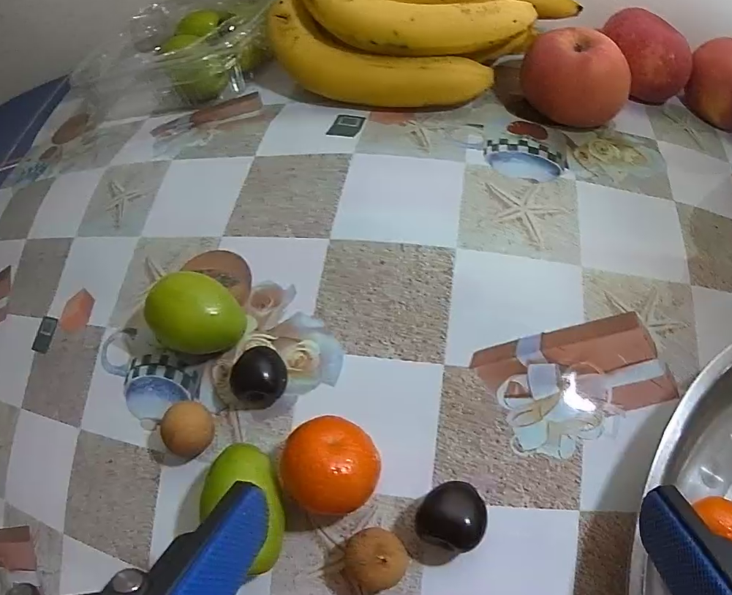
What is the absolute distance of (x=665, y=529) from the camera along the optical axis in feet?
0.25

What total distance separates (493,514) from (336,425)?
7.7 centimetres

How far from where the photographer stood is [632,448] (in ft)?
0.55

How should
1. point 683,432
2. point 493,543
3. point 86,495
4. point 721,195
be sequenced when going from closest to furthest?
1. point 683,432
2. point 493,543
3. point 86,495
4. point 721,195

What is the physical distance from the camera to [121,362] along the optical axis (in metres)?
0.23

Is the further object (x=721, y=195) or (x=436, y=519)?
(x=721, y=195)

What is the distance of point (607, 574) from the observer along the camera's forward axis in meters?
0.14

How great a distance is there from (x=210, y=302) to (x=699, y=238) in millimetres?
272

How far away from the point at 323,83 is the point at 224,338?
181 mm

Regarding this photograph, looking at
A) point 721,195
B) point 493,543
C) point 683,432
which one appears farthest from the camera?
point 721,195

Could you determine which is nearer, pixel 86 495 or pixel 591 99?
pixel 86 495

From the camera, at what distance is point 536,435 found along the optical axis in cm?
18.0

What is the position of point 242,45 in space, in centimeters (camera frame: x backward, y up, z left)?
(-29.2, 18.9, 10.0)

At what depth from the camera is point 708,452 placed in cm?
15.8

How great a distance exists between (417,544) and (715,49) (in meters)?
0.39

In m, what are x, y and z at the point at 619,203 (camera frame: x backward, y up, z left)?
(-0.229, 0.060, -0.145)

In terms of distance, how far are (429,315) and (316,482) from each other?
0.10 m

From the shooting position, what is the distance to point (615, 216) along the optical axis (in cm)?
22.5

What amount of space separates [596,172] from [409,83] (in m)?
0.13

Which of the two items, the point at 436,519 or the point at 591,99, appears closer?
the point at 436,519

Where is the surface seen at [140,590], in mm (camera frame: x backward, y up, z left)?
(-65, -53, 47)

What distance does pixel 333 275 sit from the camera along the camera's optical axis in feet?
0.75

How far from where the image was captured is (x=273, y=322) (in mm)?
224
